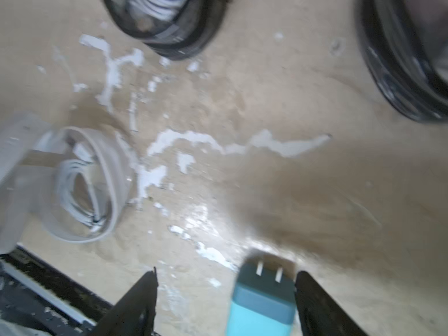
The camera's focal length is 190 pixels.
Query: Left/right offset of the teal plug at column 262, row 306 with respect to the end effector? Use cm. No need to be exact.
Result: right: 2 centimeters
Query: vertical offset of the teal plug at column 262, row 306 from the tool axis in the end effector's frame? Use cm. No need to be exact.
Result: down: 4 centimeters
